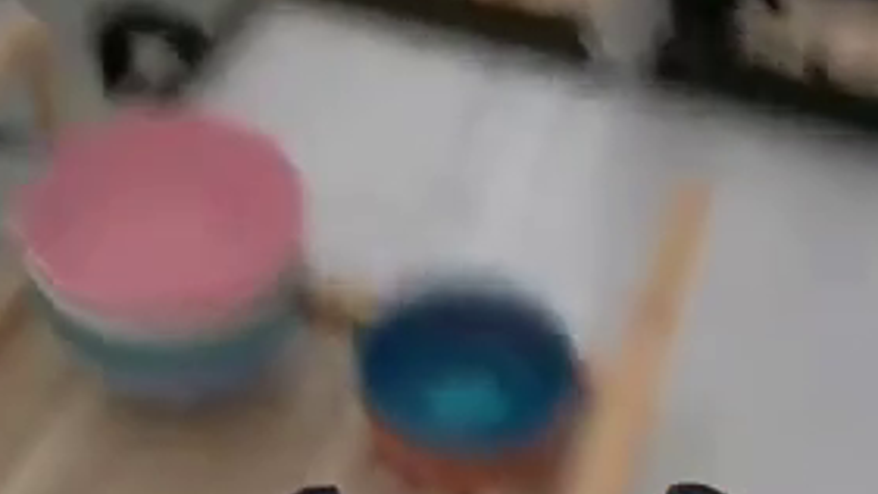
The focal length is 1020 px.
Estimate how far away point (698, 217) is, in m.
0.476
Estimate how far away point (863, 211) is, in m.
0.743
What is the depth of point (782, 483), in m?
0.591
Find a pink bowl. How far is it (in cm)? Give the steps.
Location: (164, 207)
Edge pixels: (14, 221), (301, 221)
Size in pixels = 301 - 14 = 287 px
Real size: about 14.6 cm
Distance = focal length * real size / size in pixels = 1020 * 14.6 / 287 = 51.9 cm
